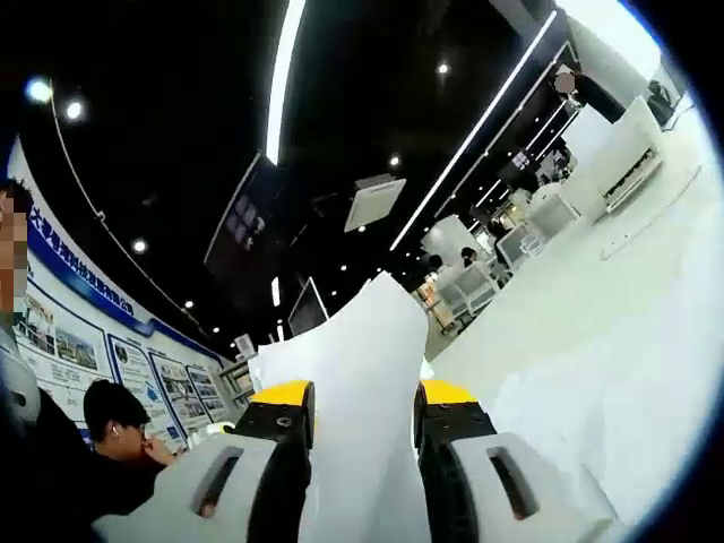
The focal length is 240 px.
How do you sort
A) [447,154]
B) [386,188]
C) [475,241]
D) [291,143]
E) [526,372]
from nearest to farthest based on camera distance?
[526,372]
[291,143]
[386,188]
[447,154]
[475,241]

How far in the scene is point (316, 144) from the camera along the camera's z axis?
2.397 metres

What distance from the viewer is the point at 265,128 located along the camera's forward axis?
1510mm

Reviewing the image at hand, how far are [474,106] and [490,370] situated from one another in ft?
14.464

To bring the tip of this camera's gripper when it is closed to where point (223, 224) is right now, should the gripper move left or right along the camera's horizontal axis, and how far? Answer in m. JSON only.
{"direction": "left", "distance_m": 0.571}

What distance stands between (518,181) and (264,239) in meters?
2.691

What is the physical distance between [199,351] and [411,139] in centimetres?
517.9

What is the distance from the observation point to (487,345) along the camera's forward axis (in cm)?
39.3

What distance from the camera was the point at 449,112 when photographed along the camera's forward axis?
9.603ft

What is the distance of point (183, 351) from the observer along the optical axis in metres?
2.784

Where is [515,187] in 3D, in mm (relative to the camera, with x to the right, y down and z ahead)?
(1890, -1080, 2369)

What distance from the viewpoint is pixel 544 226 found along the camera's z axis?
1.702 metres

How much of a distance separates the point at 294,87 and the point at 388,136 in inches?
62.12

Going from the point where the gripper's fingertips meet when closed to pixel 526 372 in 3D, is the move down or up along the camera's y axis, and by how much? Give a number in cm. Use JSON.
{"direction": "down", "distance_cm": 5.6}

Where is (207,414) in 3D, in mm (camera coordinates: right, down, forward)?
(-2116, 1917, 2325)

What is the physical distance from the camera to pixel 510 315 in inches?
17.45

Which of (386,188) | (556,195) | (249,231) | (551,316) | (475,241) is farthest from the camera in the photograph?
(475,241)

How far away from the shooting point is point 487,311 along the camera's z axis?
657 millimetres

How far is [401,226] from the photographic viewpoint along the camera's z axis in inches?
212.10

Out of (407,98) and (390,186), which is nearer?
(407,98)

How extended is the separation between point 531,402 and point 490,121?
5236 mm

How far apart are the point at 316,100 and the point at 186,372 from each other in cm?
374.6

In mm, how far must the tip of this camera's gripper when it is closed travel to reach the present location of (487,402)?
180

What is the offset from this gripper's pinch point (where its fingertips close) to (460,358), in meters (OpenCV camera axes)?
(0.190, 0.116, 0.311)

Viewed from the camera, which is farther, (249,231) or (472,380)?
(249,231)

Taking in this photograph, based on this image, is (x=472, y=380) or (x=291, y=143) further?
(x=291, y=143)

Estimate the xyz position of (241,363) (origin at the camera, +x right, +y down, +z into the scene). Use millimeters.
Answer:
(-2354, 1739, 3987)
